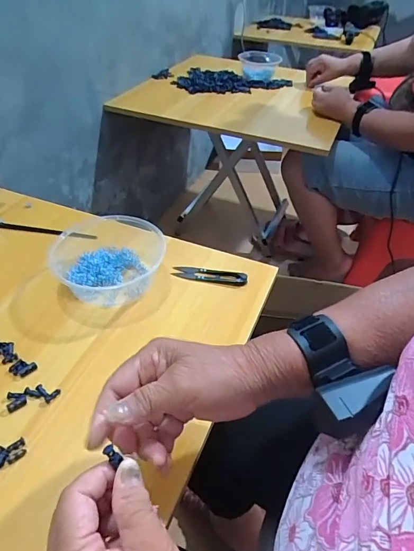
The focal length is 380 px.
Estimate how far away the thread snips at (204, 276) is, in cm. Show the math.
Opposite edges: (172, 271), (247, 280)
Physical size ≈ 10.4 cm
Apparent size = √((247 - 172)² + (280 - 271)²) = 76 px
Depth = focal length · physical size / apparent size = 380 · 10.4 / 76 = 52.0 cm
